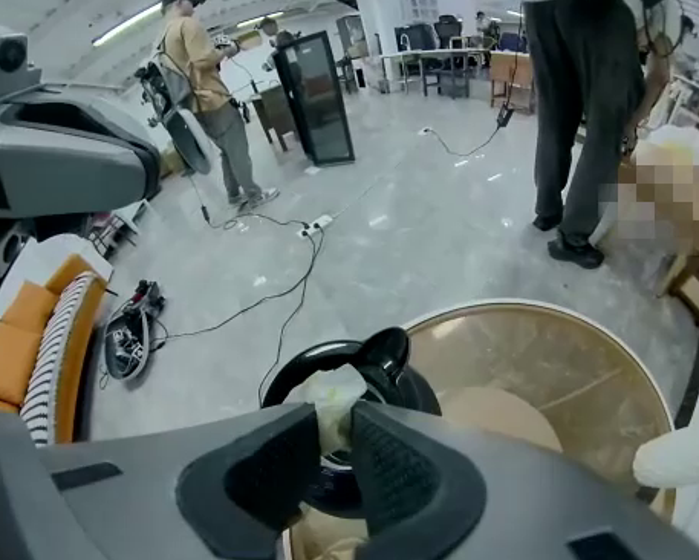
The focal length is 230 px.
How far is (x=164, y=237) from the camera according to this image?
6.139 feet

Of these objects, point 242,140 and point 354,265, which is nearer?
point 354,265

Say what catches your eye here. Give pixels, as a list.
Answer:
- tea bag (331, 390)
- black teapot (384, 354)
- round glass-topped counter (540, 308)

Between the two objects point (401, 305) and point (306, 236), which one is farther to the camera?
point (306, 236)

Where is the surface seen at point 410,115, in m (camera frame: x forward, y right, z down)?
(2.606, 0.812, -2.130)

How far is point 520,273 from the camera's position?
2.950 feet

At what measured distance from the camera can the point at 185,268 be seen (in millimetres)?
1432

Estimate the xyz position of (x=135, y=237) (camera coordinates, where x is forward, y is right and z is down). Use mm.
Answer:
(2144, -2594, -534)

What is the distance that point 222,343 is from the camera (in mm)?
964

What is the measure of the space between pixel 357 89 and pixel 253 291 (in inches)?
213.89

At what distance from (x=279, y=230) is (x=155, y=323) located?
3.245 ft

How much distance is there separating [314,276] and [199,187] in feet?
8.397

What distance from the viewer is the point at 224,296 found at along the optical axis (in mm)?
1165

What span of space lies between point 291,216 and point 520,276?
1.379 metres

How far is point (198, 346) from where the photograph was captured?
38.48 inches

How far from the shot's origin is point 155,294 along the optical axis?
45.44 inches

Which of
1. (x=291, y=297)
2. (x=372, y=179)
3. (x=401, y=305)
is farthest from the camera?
(x=372, y=179)

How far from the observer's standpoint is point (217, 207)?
6.435 ft
